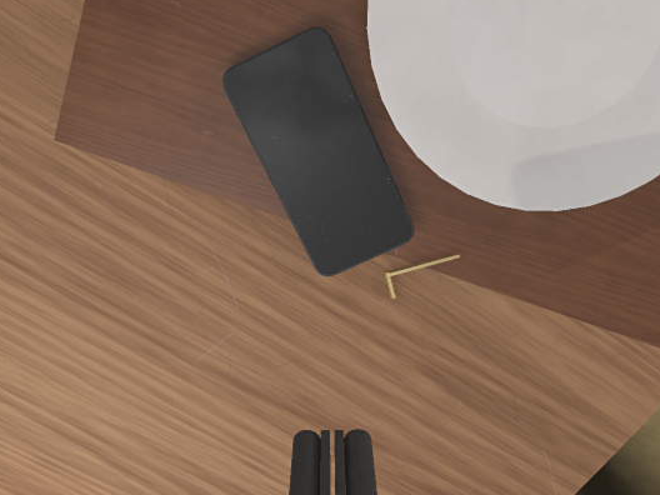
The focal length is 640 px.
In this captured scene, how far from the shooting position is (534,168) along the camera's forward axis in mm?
398

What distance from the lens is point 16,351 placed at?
44.1 centimetres

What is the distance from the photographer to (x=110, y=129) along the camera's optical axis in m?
0.39

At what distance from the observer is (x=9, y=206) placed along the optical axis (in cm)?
40.8

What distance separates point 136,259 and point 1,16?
0.531 ft

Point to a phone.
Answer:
[319, 151]

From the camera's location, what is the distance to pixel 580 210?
0.42 meters

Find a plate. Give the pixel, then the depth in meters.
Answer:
(551, 73), 0.388 meters

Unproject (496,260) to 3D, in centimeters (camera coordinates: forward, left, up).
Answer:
(43.1, -11.3, -0.9)

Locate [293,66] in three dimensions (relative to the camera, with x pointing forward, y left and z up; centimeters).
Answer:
(37.7, 2.2, 10.6)

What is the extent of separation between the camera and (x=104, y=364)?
1.466 ft

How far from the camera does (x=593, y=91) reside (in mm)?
392

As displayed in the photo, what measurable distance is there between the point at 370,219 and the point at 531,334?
14.8 cm

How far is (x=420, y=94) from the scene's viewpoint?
14.94 inches

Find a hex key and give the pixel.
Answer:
[414, 268]

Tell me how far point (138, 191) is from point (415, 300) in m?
0.20
